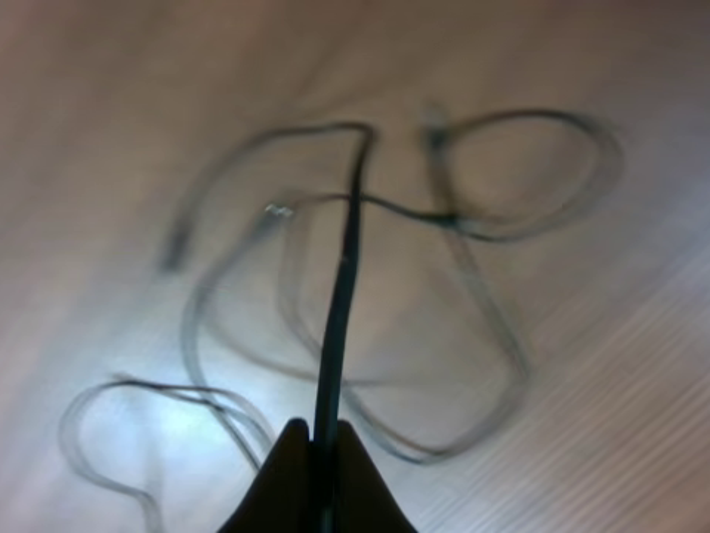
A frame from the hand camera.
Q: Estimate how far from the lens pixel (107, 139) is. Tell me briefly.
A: The estimated depth of pixel (107, 139) from the camera is 36 centimetres.
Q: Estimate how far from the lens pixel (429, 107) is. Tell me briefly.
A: The camera is separated from pixel (429, 107) by 32 centimetres.
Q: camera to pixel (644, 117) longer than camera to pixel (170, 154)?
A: no
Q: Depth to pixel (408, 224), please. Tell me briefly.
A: The camera sees pixel (408, 224) at a depth of 33 centimetres.
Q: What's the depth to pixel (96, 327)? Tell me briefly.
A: From the lens, pixel (96, 327) is about 38 centimetres away.
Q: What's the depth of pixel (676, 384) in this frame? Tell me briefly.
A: Pixel (676, 384) sits 32 centimetres from the camera.
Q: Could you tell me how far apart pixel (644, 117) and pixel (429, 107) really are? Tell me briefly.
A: The direct distance between pixel (644, 117) and pixel (429, 107) works out to 13 centimetres.
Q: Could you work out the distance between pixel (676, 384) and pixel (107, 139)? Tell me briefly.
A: Pixel (676, 384) and pixel (107, 139) are 44 centimetres apart.
